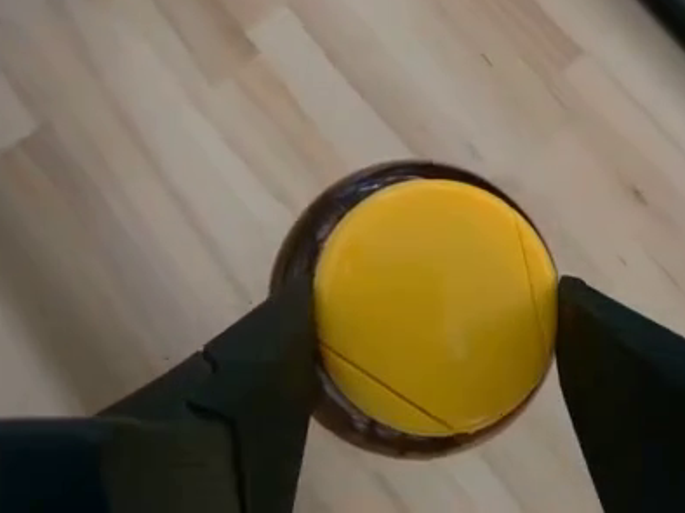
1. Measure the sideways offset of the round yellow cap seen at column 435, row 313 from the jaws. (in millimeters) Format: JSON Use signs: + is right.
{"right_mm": -2}
